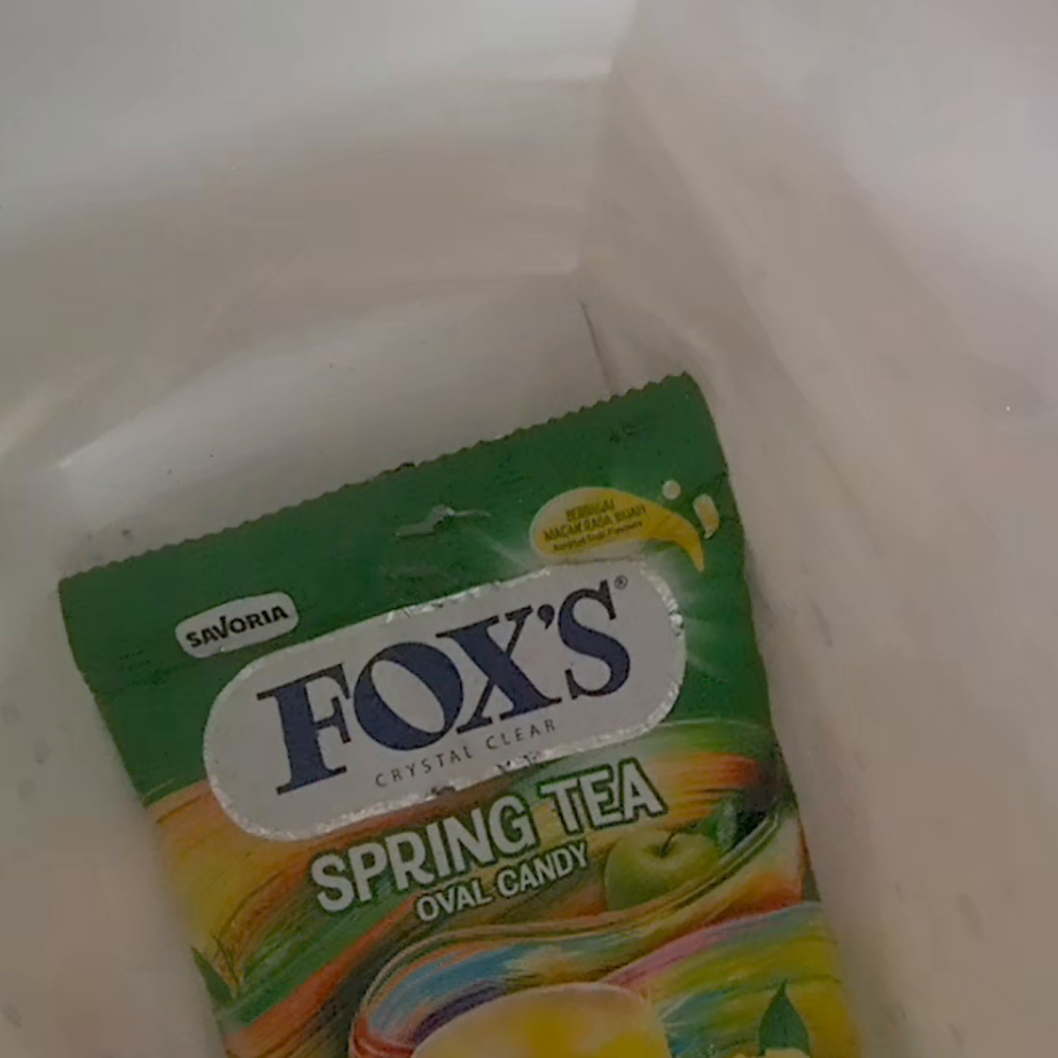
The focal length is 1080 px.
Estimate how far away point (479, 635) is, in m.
0.214
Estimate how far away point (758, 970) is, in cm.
20.9
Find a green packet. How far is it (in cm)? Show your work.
Position in the image: (436, 706)
Edges: (201, 976), (788, 781)
Span in pixels = sqrt((788 - 201)**2 + (976 - 781)**2) = 619 px
Real span ~ 12.1 cm
Depth = focal length * real span / span in pixels = 1080 * 12.1 / 619 = 21.1 cm
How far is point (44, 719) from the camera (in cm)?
20.1
